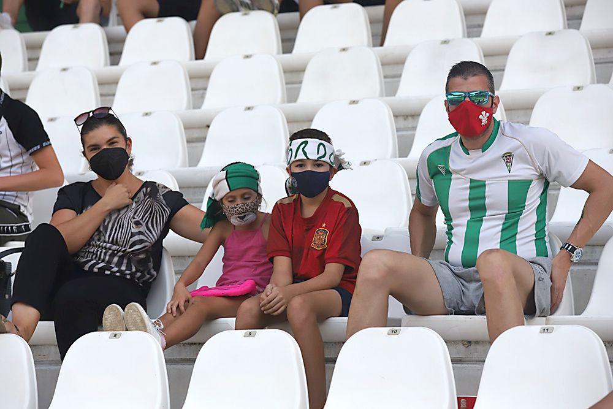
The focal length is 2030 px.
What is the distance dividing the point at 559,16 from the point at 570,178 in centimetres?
392

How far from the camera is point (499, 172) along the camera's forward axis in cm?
540

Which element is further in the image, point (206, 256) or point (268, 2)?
point (268, 2)

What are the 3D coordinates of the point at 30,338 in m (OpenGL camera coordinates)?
(-0.75, -0.36, -5.50)

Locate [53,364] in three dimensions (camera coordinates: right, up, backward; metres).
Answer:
(-0.75, -0.48, -6.05)

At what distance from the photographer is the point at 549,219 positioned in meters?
6.73

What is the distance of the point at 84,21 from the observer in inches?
448

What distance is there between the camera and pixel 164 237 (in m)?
6.26

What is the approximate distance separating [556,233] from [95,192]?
148cm

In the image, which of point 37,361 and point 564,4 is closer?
point 37,361

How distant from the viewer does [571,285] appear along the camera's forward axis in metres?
5.37

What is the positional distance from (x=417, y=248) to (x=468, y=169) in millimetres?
338

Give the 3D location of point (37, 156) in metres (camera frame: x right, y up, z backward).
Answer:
(-0.90, 0.16, -6.77)

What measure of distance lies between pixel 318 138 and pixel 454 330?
40.7 inches

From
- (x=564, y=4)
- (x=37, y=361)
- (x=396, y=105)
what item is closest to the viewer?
(x=37, y=361)

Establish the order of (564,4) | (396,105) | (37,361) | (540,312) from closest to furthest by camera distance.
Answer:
(540,312), (37,361), (396,105), (564,4)

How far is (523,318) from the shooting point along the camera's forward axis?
4.63 metres

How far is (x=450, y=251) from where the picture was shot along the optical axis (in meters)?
5.46

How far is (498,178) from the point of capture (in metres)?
5.39

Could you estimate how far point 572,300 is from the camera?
5.27m

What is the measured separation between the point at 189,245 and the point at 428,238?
4.32 feet

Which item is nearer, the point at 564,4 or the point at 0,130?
the point at 0,130

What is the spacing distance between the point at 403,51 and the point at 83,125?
3.06 meters
